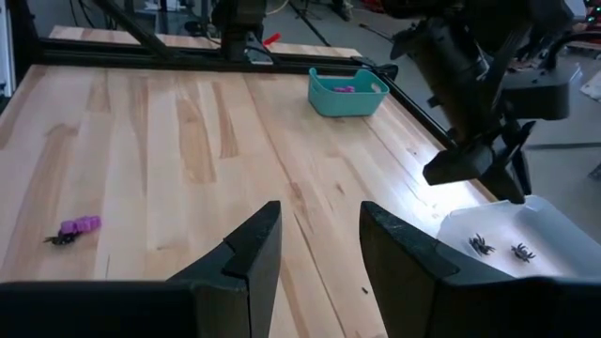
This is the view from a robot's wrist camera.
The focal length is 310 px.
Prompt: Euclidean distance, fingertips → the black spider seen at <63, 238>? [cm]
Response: 32.2

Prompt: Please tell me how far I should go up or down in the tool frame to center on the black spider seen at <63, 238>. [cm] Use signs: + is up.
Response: -12.1

